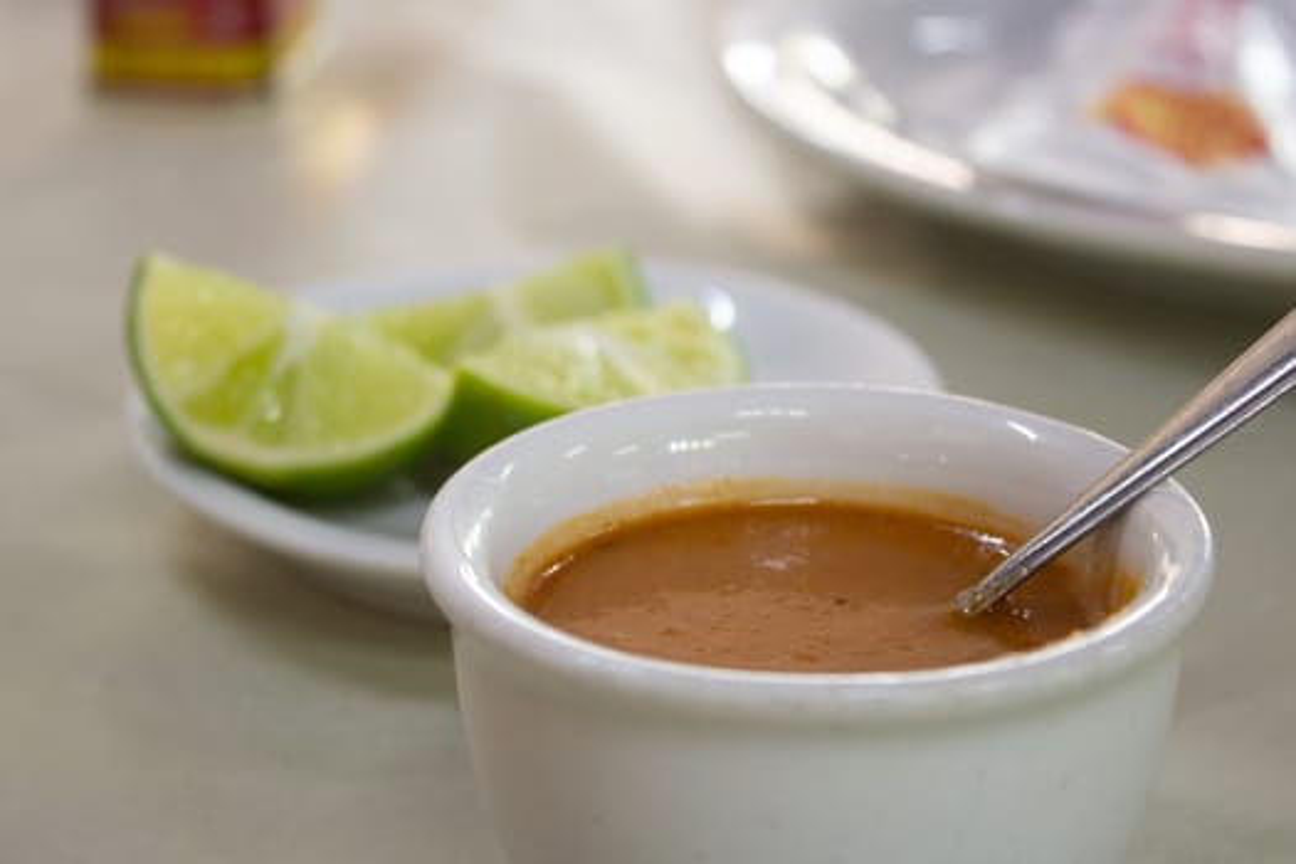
further back: the white saucer at x=401, y=507 or the sauce in bowl at x=801, y=586 ... the white saucer
the lime wedge at x=277, y=383 tip-to-tip length ... 5.2 centimeters
the sauce in bowl at x=801, y=586 estimated length ... 8.1 centimeters
the rim of bowl at x=813, y=687 end-to-end length ... 9.1 centimeters
more distant of the lime wedge at x=277, y=383 / the rim of bowl at x=813, y=687 ... the lime wedge
